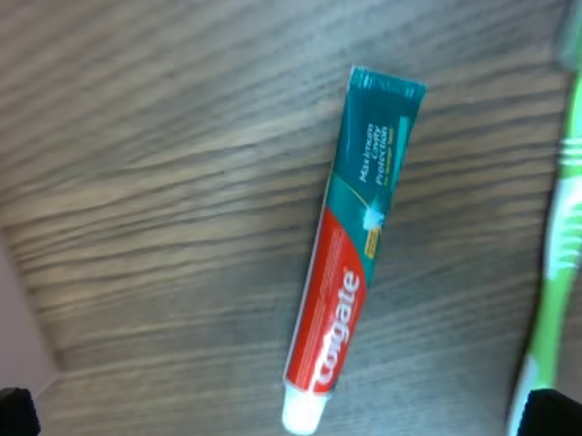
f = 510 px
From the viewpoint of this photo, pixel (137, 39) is 20.0 centimetres away.
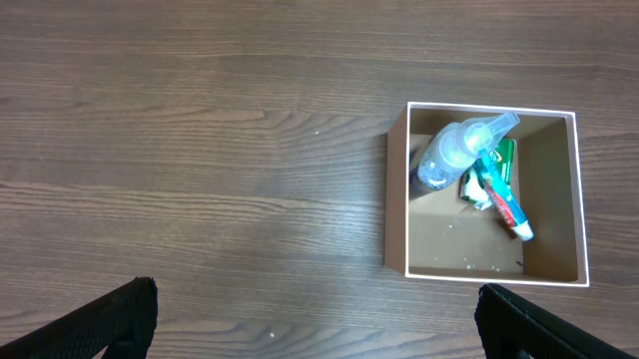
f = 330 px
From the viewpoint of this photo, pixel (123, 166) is 44.3 centimetres away.
